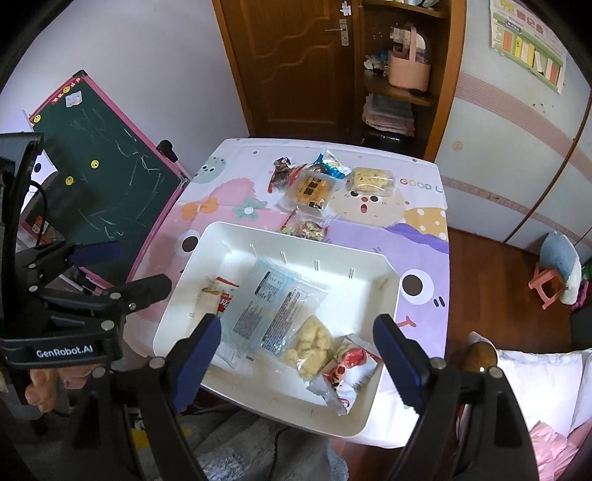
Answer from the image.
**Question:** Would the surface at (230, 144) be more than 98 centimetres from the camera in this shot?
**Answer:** no

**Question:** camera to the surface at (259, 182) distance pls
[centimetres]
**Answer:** 52.7 centimetres

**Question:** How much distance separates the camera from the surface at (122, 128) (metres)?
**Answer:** 0.517 metres

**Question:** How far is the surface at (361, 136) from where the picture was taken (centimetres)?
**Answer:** 141.4 centimetres

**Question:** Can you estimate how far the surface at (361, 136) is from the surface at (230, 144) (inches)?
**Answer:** 44.7 inches

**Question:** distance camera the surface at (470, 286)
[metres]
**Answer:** 0.979 metres

